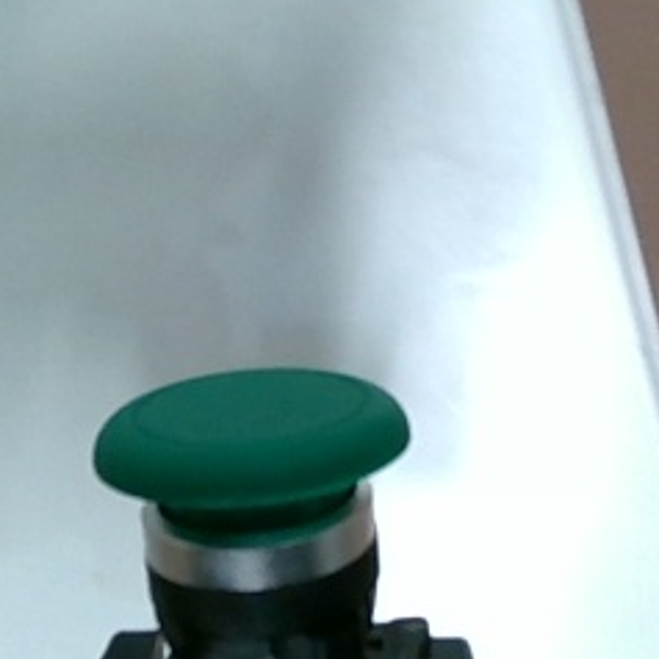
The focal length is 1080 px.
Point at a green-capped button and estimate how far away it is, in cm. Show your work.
Location: (267, 444)
Opposite edges: (95, 448), (405, 448)
Size in pixels = 405 - 95 = 310 px
Physical size ≈ 3.8 cm
Distance = focal length × physical size / size in pixels = 1080 × 3.8 / 310 = 13.2 cm
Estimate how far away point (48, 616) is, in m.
0.239
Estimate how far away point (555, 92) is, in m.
0.241
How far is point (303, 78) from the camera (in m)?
0.237
